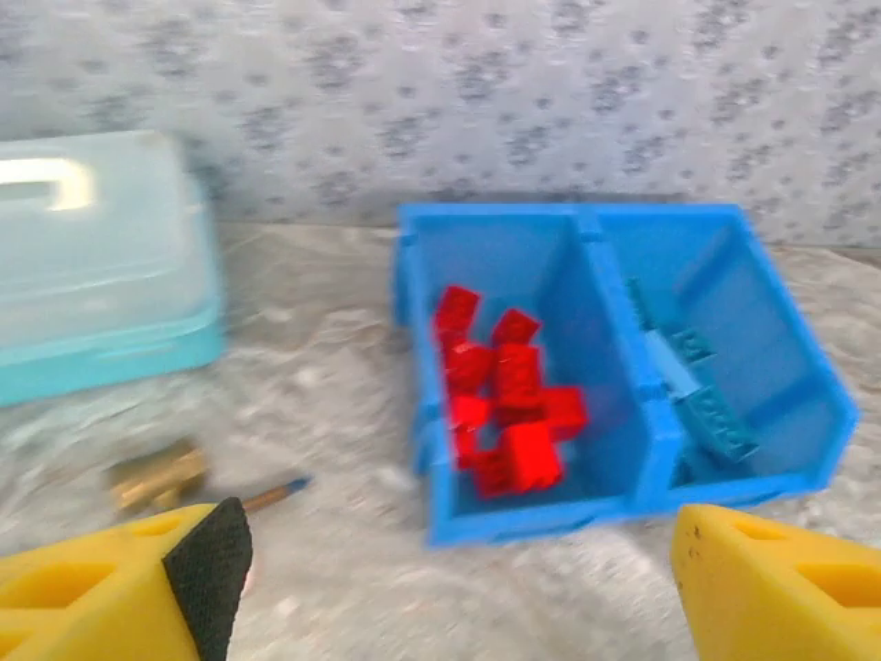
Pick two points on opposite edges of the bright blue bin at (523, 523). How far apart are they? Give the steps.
True size ≈ 24.5 cm
Edges: (607, 204), (645, 517)
Size in the image = √((645 − 607)² + (517 − 204)²) = 315 px
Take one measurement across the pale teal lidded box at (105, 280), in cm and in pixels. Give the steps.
True size ≈ 18.2 cm
Edges: (93, 135), (115, 384)
Size in the image = √((115 − 93)² + (384 − 135)²) = 250 px
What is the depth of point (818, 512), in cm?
45.3
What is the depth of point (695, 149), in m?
0.517
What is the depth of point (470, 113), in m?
0.461
